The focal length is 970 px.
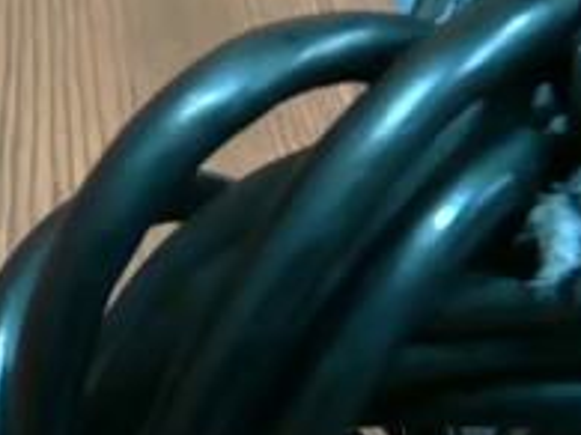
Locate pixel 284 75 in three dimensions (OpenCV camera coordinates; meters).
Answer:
(-0.001, -0.011, 0.078)

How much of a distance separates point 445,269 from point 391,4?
2.084ft

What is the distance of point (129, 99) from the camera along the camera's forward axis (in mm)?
556

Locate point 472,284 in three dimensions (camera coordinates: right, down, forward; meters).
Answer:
(0.013, 0.005, 0.075)

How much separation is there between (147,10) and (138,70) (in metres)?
0.059

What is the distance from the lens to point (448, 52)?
0.217ft

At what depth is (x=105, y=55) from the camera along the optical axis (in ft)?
1.888

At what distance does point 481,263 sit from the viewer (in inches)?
2.91

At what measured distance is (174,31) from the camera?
60.8 cm

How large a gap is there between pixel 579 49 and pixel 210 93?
0.087 feet

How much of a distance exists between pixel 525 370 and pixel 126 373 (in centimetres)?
3.2

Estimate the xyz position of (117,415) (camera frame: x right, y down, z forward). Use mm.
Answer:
(-15, 18, 85)

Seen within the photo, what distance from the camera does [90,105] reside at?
0.543 m

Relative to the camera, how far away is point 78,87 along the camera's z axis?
550 millimetres

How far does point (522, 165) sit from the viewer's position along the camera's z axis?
0.218 ft

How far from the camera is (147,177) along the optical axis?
0.074 m
